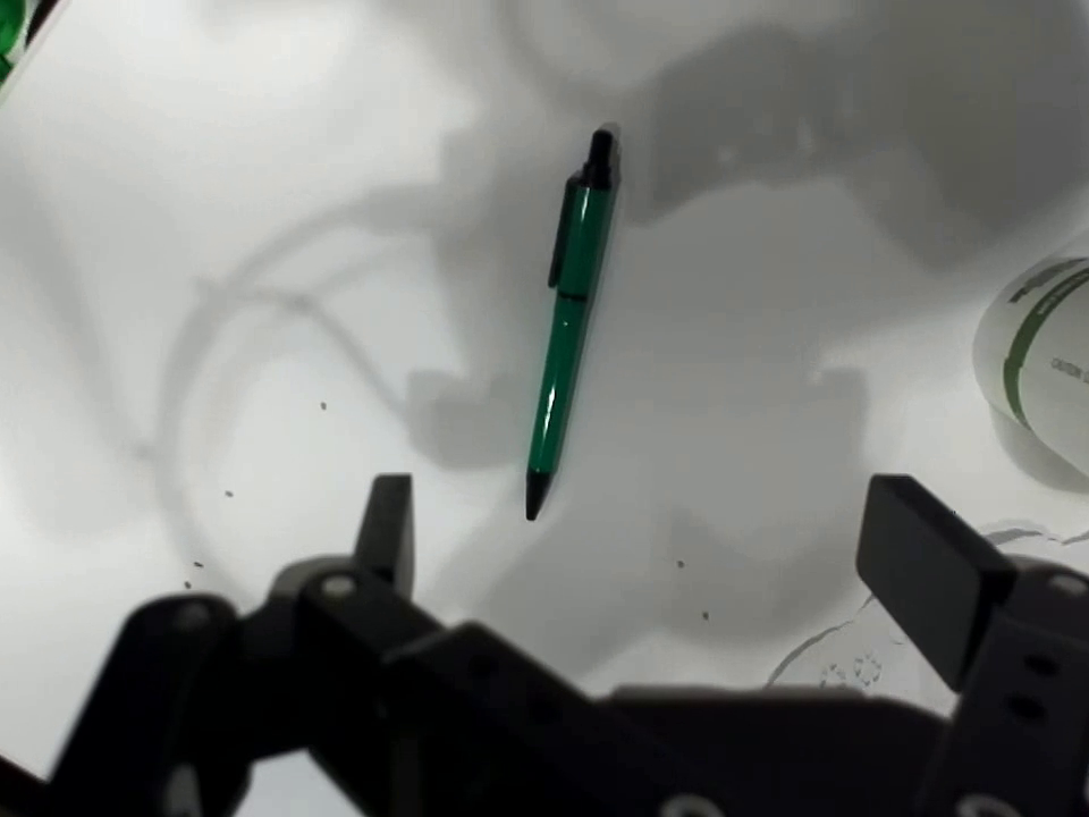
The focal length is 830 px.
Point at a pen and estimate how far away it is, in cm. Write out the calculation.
Pixel: (571, 300)
Edge pixels: (533, 519), (601, 128)
Span in the image = sqrt((601 - 533)**2 + (519 - 128)**2) = 397 px
Real span ~ 13.8 cm
Depth = focal length * real span / span in the image = 830 * 13.8 / 397 = 28.9 cm
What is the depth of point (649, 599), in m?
0.34
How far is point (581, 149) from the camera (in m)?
0.28
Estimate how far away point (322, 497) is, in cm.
31.2
